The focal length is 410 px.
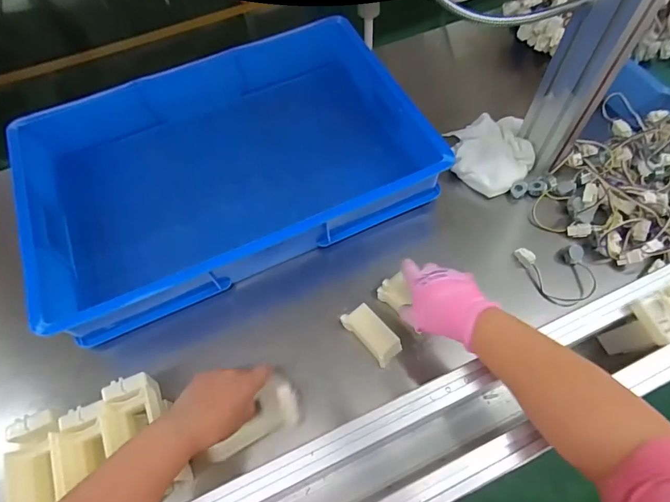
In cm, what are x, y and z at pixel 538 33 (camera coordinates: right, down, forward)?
(38.5, -41.0, 76.6)

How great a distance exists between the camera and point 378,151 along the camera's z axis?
2.463ft

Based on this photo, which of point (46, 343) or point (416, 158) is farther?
point (46, 343)

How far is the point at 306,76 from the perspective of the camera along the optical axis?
31.38 inches

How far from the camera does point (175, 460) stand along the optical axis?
356 millimetres

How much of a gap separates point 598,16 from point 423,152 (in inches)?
10.82

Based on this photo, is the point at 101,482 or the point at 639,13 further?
the point at 639,13

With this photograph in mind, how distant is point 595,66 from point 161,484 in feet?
2.247

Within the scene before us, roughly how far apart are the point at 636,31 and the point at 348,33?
1.502 ft

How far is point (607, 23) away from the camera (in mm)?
491

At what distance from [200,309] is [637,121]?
0.796m

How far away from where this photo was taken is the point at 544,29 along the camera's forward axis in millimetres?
747

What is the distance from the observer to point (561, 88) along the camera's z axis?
59.0 centimetres

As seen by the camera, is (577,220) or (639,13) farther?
(577,220)

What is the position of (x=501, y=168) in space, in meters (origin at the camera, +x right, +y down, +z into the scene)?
(0.282, -0.138, 0.678)

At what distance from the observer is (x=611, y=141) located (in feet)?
2.291

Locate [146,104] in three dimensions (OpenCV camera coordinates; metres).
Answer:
(-0.338, -0.264, 0.759)

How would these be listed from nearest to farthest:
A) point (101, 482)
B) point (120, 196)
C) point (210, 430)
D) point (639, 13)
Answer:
point (101, 482), point (210, 430), point (639, 13), point (120, 196)

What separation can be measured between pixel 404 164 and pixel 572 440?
0.515m

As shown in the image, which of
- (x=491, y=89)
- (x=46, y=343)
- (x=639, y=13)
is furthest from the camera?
(x=46, y=343)

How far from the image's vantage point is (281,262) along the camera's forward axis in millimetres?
631

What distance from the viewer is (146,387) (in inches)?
19.22

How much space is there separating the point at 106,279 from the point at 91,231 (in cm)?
10.3
